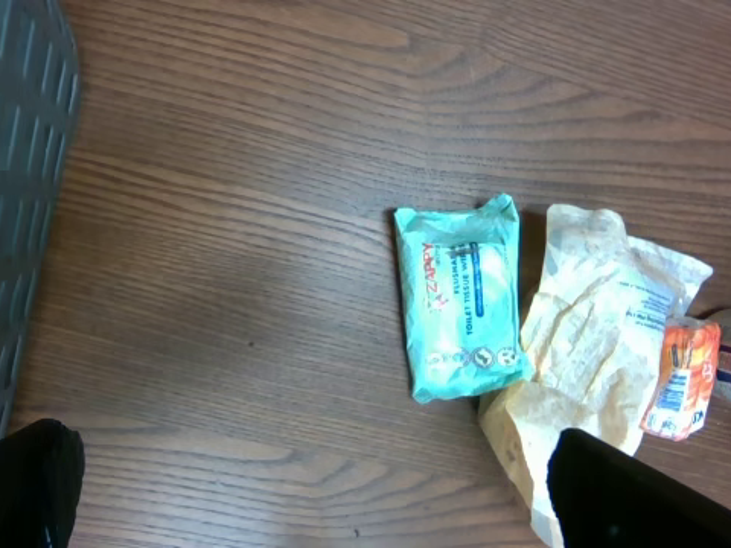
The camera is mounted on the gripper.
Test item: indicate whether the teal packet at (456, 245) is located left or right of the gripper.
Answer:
Right.
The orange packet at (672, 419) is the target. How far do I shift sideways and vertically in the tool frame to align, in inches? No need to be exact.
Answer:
Right: 9 in, then down: 6 in.
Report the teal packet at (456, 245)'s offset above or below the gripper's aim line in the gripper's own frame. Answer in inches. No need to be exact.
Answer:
Down: 2 in.
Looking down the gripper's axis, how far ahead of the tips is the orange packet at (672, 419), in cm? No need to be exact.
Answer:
17 cm.
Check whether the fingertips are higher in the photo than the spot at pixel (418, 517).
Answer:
Yes.
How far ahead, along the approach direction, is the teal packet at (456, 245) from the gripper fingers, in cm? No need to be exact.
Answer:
21 cm.
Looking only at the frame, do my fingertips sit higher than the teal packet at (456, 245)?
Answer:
No.
